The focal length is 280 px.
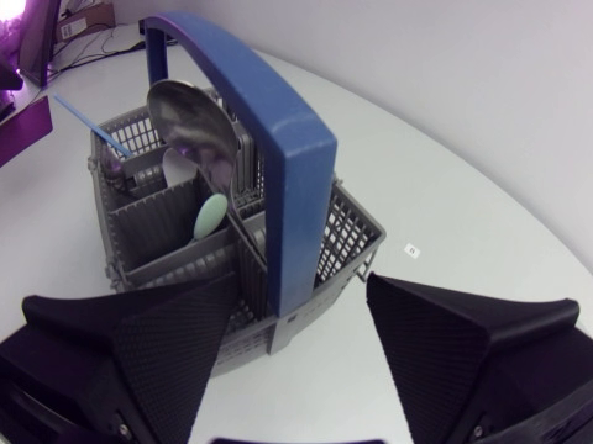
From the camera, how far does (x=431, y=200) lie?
1.186 ft

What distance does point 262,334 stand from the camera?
0.486ft

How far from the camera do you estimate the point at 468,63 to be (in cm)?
34.9

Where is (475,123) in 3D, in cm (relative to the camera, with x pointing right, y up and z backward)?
(31.8, 17.2, -40.5)

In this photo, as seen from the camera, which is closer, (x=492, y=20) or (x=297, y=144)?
(x=297, y=144)

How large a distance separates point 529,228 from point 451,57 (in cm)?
32.4

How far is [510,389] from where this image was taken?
0.03 metres

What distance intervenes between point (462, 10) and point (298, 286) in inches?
19.24

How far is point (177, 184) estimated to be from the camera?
7.45 inches

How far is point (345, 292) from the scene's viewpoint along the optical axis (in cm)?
26.6

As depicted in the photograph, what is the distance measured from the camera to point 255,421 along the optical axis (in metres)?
0.18

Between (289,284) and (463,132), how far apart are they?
19.07 inches

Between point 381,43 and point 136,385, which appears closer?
point 136,385

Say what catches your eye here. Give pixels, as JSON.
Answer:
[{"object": "thin blue stick", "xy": [89, 123]}, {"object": "pale green spoon", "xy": [211, 212]}, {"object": "large metal spoon", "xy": [185, 117]}]

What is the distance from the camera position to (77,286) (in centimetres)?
22.2

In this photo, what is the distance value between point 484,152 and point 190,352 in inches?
21.05

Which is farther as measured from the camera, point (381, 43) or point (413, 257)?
point (381, 43)

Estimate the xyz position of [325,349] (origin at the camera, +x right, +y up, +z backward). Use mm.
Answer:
(25, -113, -230)
